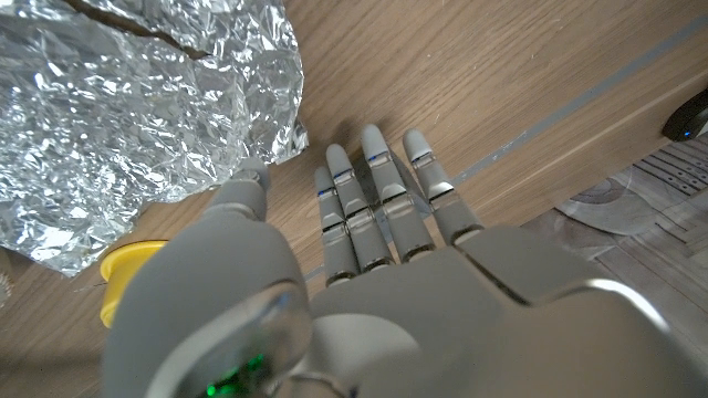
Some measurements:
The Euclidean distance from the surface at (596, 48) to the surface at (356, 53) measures 22 centimetres.
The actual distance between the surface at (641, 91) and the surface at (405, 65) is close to 31 centimetres.
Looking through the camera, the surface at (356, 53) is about 16 centimetres away.
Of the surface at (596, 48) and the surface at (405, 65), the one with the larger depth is the surface at (596, 48).
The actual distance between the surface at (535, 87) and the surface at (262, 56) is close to 24 centimetres.
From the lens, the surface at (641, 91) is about 28 centimetres away.
